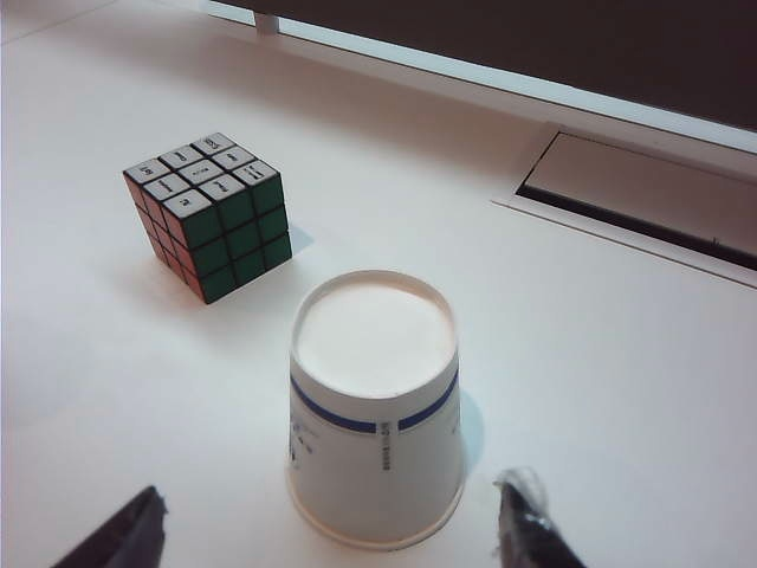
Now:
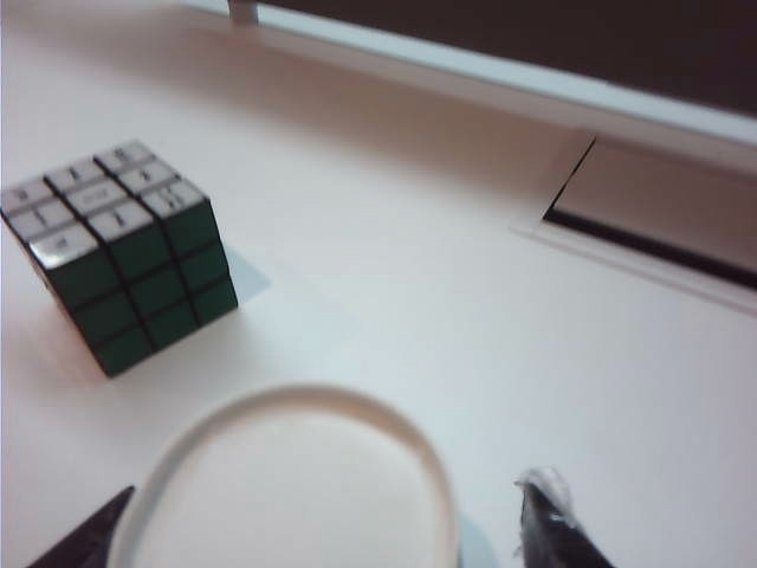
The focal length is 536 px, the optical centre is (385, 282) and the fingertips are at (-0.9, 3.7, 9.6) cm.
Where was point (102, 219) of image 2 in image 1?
[209, 186]
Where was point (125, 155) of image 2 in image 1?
[215, 143]
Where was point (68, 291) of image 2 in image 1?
[191, 235]
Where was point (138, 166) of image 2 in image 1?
[226, 151]
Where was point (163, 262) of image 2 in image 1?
[249, 218]
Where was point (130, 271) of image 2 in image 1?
[229, 223]
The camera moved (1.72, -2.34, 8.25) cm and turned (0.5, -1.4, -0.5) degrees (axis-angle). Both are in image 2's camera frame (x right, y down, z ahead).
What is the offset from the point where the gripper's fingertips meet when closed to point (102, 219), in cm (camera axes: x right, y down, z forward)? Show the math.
Same point in image 1: (209, 186)
Lens distortion: small
Corrected for the turn = (209, 186) rotated by (-0.5, 1.4, 0.5) degrees = (224, 190)
Shift in x = 224 - 102 = 122 px
Pixels from centre = 224 - 385 = -161 px
Depth = (focal length * move right - pixels from centre * move ahead) / shift = (536 * 1.72 - (-161) * 8.25) / 122 = (921.92 - (-1328.25)) / 122 = 2250.17 / 122 = 18.4 cm
Right of the camera = (x - centre x) * depth / focal length = (102 - 385) * 18.4 / 536 = -9.7 cm
Down from the camera = (y - centre y) * depth / focal length = (219 - 282) * 18.4 / 536 = -2.2 cm
Offset = (right, down, depth) - fingertips = (-9.7, -2.2, 18.4) - (-0.9, 3.7, 9.6) = (-8.8, -5.9, 8.8) cm
Would the fingertips close on that exact spot? no
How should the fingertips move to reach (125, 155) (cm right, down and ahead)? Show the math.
Same point in image 1: (215, 143)
Lens distortion: small
Corrected for the turn = (215, 143) rotated by (-0.5, 1.4, 0.5) degrees = (231, 148)
Shift in x = 231 - 125 = 106 px
Pixels from centre = 231 - 385 = -154 px
Depth = (focal length * move right - pixels from centre * move ahead) / shift = (536 * 1.72 - (-154) * 8.25) / 106 = (921.92 - (-1270.5)) / 106 = 2192.42 / 106 = 20.7 cm
Right of the camera: about -9.9 cm
Down from the camera: about -4.8 cm
Offset = (right, down, depth) - fingertips = (-9.9, -4.8, 20.7) - (-0.9, 3.7, 9.6) = (-9.0, -8.5, 11.1) cm
Would the fingertips close on that exact spot? no
